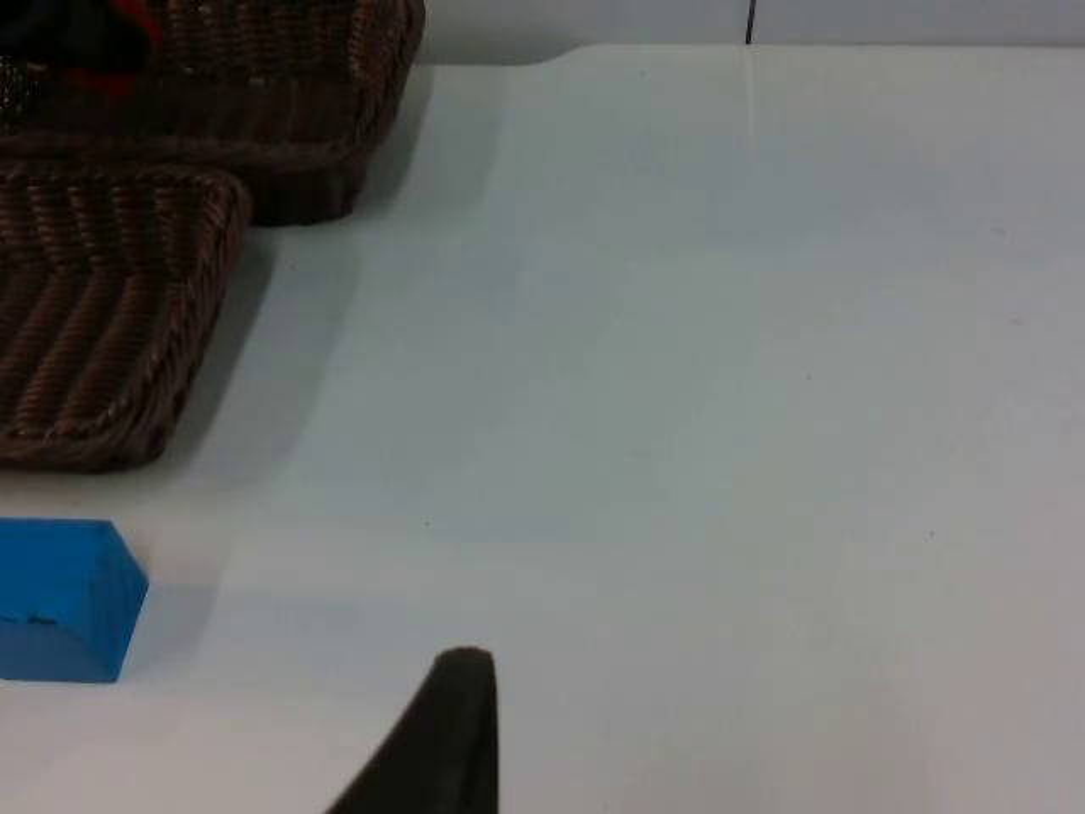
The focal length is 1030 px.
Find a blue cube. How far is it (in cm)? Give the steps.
Position in the image: (73, 585)
Edges: (74, 521), (74, 680)
Span in the image = 680 − 521 = 159 px
Physical span ≈ 6.5 cm
Distance = focal length × physical span / span in the image = 1030 × 6.5 / 159 = 42.1 cm
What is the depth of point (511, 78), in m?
0.713
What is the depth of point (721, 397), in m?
0.519
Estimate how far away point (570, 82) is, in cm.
70.7
